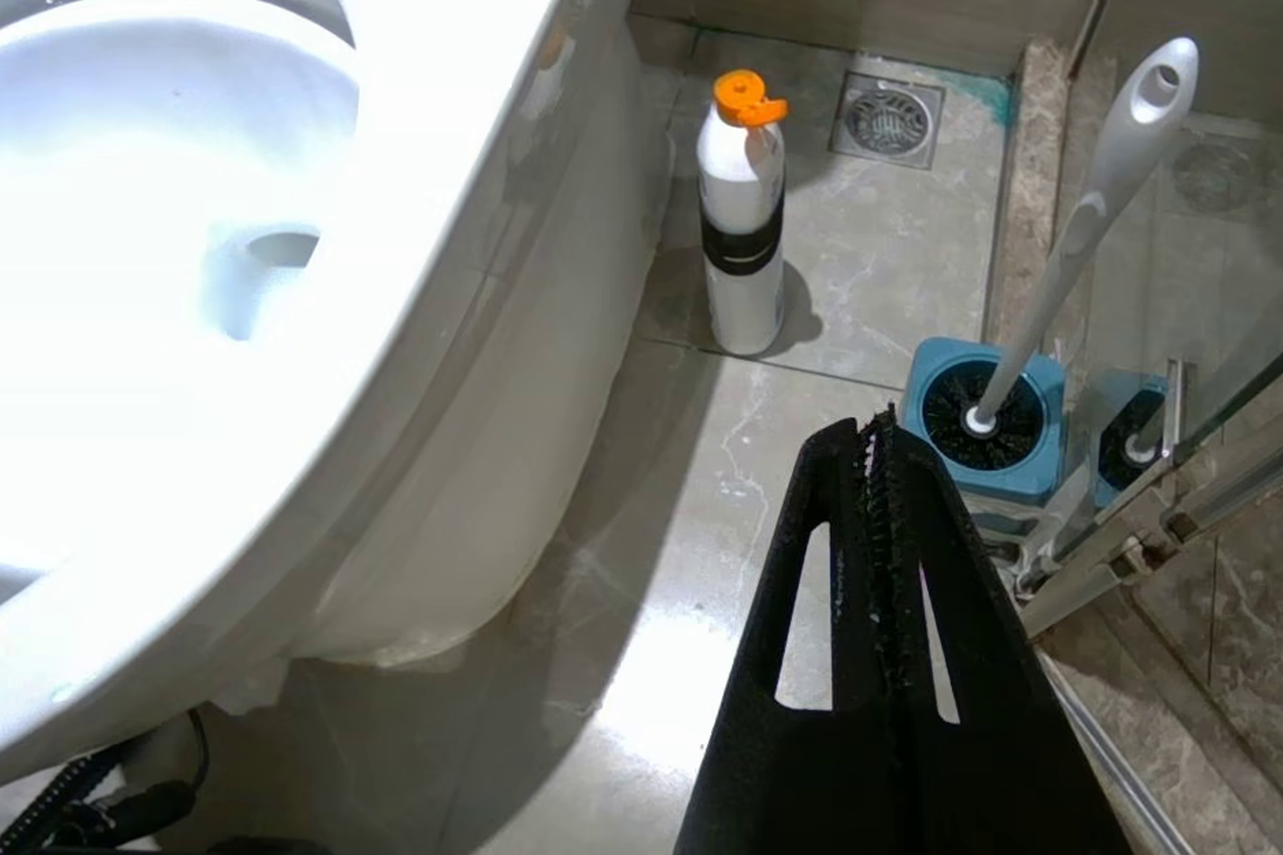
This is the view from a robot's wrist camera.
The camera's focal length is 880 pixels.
1. Width across the floor drain, please. Answer in a sentence.
For the floor drain, the width is 4 inches.
2. Of the two, the floor drain and the orange cap, which is closest to the camera? Answer in a sentence.
Of the floor drain and the orange cap, the lower depth value goes to the orange cap.
